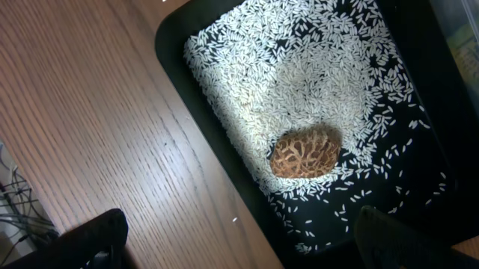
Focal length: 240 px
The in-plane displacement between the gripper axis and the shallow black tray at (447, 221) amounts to 7.6 inches to the right and 3.9 inches down.
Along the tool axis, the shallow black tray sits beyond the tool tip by 3.7 inches.
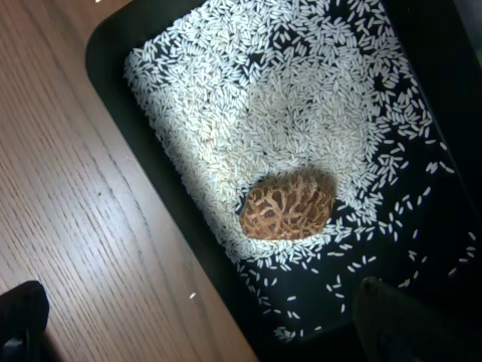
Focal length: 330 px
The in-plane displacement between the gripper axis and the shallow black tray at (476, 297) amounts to 7.5 inches to the right and 3.9 inches down.
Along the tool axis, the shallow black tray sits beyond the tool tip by 3.8 inches.
